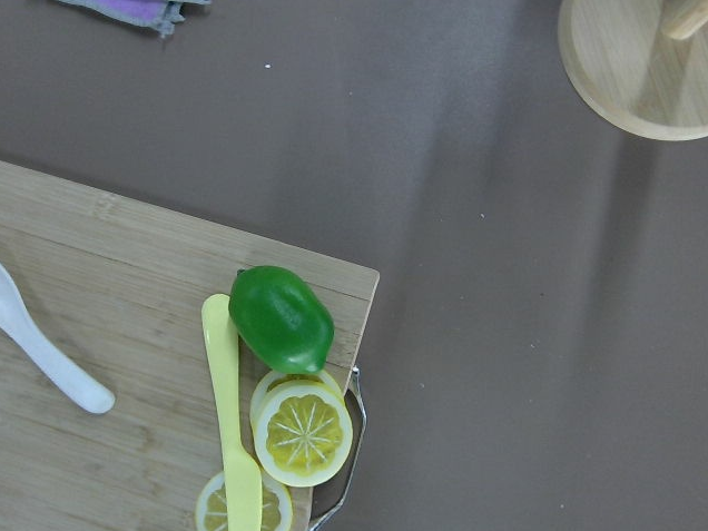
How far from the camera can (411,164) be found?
350mm

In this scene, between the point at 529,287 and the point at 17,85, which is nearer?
the point at 529,287

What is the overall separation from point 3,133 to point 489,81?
1.120 ft

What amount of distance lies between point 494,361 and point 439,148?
14.7cm

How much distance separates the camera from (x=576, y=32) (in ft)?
1.133

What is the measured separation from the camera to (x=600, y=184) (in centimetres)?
34.5

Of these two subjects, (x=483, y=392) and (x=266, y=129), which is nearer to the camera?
(x=483, y=392)

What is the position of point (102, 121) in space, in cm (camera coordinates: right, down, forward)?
(-17.5, -10.0, 35.9)

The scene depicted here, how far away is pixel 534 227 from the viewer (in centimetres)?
34.3

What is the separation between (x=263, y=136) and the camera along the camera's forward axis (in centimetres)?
35.5

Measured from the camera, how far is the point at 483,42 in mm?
358

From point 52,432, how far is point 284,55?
0.959ft

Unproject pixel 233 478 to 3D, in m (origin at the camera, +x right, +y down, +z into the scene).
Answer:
(-0.072, 0.127, 0.308)

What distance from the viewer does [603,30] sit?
345 mm

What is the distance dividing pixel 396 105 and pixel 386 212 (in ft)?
0.247

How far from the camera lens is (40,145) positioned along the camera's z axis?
0.359 metres

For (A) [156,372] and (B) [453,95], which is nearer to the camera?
(A) [156,372]

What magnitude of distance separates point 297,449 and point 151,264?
15.0cm

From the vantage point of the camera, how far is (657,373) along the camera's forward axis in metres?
0.331

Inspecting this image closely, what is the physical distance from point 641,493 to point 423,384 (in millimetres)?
152

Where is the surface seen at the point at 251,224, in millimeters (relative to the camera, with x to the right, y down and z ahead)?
(-70, -28, 349)
